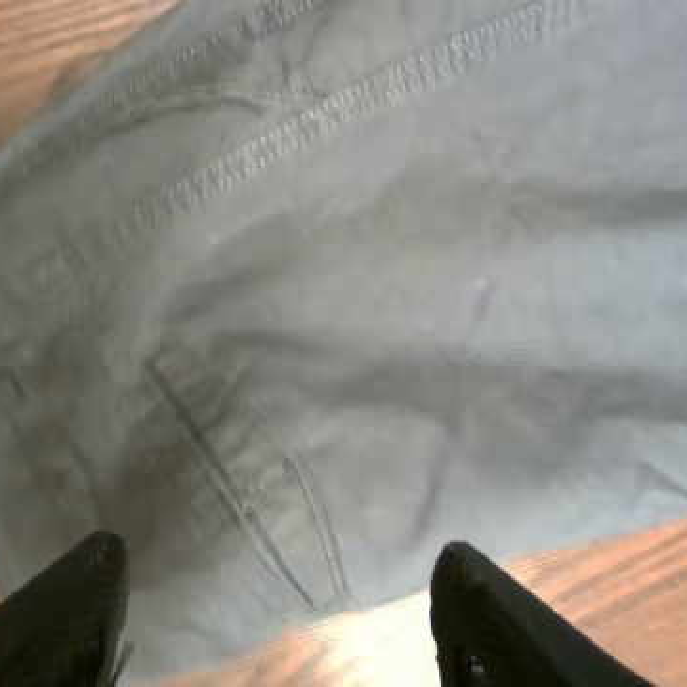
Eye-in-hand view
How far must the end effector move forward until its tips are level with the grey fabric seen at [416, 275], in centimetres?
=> 18.0
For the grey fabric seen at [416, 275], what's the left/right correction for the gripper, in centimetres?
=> right by 5.7
